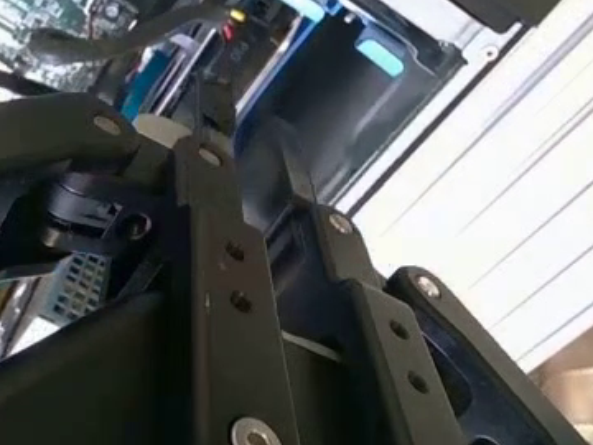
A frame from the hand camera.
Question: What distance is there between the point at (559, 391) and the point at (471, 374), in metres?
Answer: 0.633 m

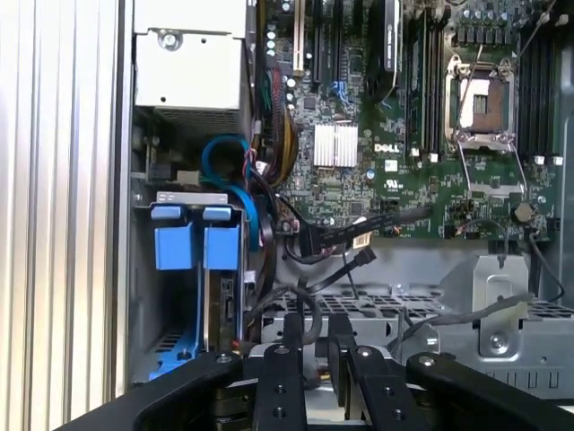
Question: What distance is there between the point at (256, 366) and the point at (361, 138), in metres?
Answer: 0.292 m

